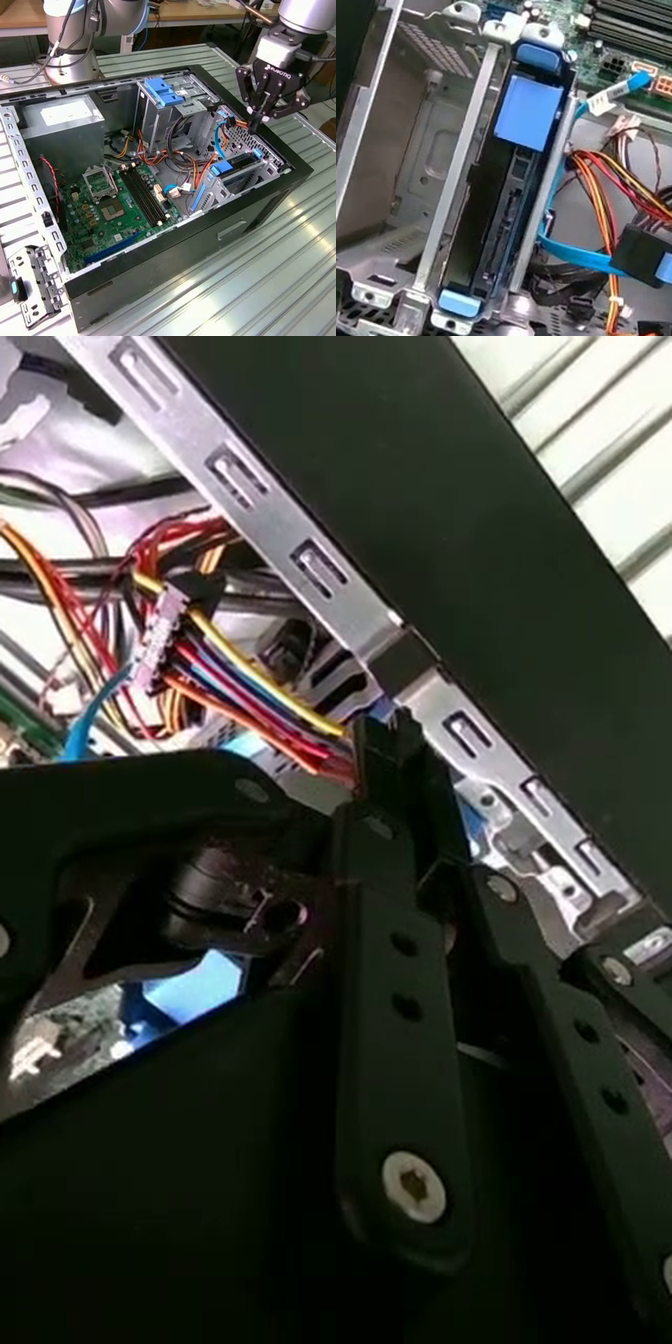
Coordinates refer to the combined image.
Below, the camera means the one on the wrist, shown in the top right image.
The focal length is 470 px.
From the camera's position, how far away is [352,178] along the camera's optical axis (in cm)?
24.8

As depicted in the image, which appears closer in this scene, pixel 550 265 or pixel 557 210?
pixel 550 265

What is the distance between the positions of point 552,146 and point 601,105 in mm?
92

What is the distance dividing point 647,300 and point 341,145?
25.3 centimetres

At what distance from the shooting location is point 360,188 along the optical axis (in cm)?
26.4

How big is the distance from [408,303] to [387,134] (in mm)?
125

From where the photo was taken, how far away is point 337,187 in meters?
0.187

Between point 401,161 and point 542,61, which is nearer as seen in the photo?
point 542,61

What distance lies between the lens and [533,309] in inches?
10.89

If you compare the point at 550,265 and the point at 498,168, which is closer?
the point at 498,168

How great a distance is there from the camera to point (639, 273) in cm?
13.4

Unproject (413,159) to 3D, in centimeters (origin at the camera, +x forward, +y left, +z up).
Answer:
(35.0, 6.7, 0.6)

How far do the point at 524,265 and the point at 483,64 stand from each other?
8.7cm

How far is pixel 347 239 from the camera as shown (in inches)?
10.36

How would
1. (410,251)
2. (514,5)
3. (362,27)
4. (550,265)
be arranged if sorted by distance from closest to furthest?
(362,27)
(410,251)
(550,265)
(514,5)

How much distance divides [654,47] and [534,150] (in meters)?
0.172

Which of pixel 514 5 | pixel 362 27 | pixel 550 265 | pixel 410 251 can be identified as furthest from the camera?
pixel 514 5

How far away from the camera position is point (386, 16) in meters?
0.184

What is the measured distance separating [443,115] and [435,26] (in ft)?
0.468

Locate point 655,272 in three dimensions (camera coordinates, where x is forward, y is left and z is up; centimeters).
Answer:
(13.2, -4.3, -3.0)

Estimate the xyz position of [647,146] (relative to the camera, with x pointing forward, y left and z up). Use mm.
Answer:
(335, -103, 15)

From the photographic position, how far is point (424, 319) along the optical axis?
20.0 centimetres

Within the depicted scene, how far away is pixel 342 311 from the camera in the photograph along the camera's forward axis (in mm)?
200
